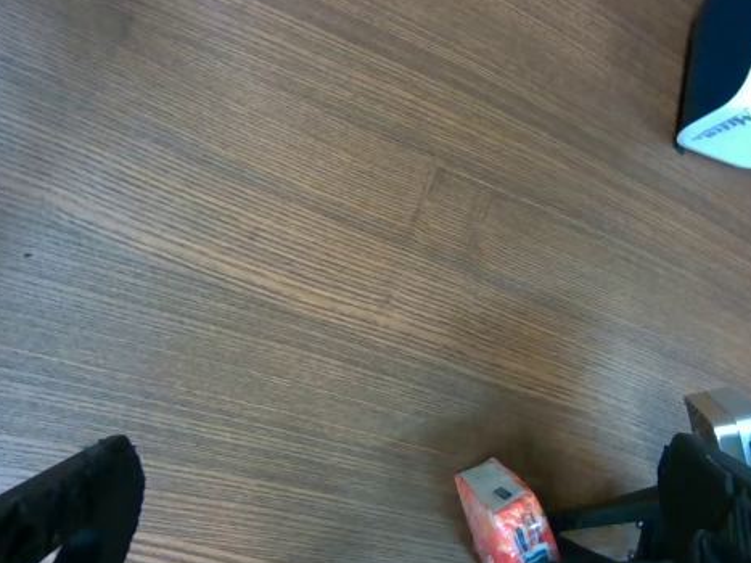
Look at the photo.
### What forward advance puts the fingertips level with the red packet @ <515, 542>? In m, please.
around 0.097 meters

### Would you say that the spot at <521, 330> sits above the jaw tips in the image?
yes

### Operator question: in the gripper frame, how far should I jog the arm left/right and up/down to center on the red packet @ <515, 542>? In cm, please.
5.4 centimeters to the right, 15.0 centimeters down

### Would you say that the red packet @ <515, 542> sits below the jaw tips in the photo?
yes

